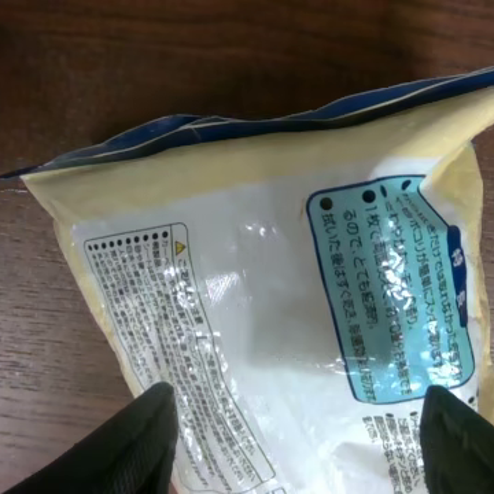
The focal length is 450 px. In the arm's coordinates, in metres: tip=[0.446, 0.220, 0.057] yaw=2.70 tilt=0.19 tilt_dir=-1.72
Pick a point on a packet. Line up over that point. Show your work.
Packet: pixel (268, 239)
Spot straight below the gripper: (301, 358)
Offset right in the picture: about -0.009 m
Offset up in the picture: about 0.032 m
Picture right, in the arm's axes = (cos(yaw), sin(yaw)) = (cos(2.70), sin(2.70)) = (-0.904, 0.427)
Picture up, in the arm's axes = (-sin(yaw), cos(yaw)) = (-0.427, -0.904)
Move = offset right * picture right + offset up * picture up = -0.009 * (-0.904, 0.427) + 0.032 * (-0.427, -0.904) = (-0.006, -0.033) m
New position = tip + move = (0.446, 0.220) + (-0.006, -0.033) = (0.440, 0.187) m
Distance to move = sqrt((-0.006)^2 + (-0.033)^2) = 0.034 m
Lined up already (within 0.02 m)? 0.034 >= 0.02, so no
